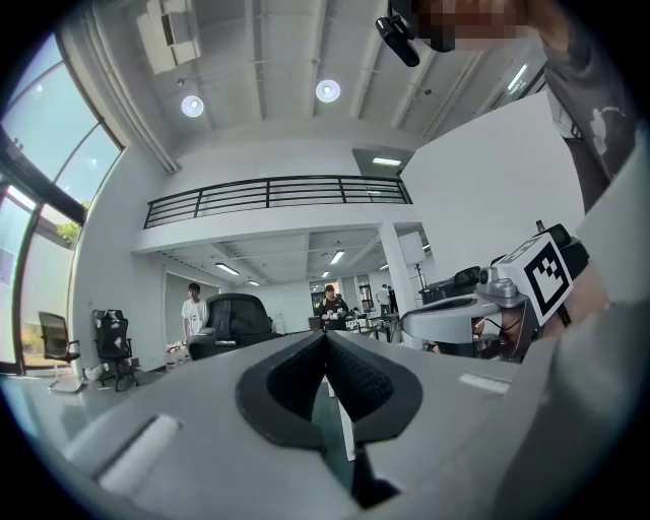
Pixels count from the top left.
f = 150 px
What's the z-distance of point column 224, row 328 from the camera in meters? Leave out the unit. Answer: 0.52
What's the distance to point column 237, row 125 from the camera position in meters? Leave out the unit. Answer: 3.27
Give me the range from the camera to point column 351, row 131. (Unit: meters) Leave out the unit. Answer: 3.77
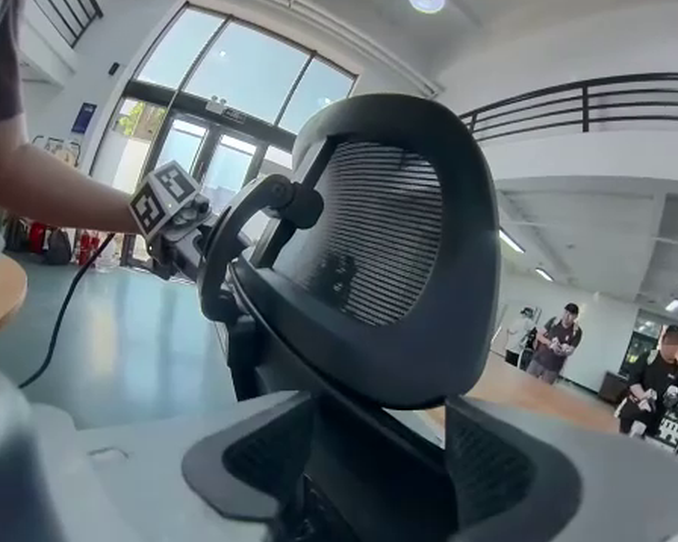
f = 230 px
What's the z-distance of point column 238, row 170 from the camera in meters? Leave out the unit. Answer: 3.49
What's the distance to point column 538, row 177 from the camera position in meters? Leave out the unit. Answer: 1.54
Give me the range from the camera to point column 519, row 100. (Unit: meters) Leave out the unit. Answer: 1.87
